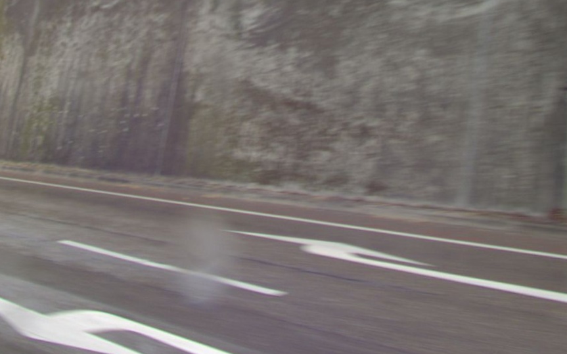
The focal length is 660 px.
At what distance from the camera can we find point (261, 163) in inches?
444

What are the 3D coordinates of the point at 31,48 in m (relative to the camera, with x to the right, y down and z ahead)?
(-6.57, -3.24, 16.21)

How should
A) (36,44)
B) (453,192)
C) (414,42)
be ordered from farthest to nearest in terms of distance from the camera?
(36,44), (414,42), (453,192)

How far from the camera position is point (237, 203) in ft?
35.6

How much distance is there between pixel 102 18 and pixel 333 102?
6846 mm

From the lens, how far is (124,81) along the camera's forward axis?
13.8m

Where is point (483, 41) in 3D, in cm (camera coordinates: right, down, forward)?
(270, -183, 943)

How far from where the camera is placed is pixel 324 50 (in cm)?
1087

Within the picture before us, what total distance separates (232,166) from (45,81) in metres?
6.82

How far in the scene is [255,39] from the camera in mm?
11785

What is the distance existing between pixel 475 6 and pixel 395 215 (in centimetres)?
306

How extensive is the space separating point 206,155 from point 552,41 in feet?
19.4

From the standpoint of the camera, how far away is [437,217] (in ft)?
29.5

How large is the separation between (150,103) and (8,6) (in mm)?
7242

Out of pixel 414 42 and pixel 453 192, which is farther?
pixel 414 42

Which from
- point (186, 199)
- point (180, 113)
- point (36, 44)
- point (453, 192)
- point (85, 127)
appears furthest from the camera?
point (36, 44)

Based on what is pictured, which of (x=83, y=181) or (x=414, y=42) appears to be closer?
(x=414, y=42)

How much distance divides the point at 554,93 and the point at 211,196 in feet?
17.8

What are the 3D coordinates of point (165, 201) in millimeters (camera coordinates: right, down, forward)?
(-1879, 398, 10421)

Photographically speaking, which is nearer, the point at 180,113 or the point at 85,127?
the point at 180,113

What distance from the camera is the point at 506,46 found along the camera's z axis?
9.20 m

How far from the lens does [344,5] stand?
10.8m

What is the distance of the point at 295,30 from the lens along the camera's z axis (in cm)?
1128
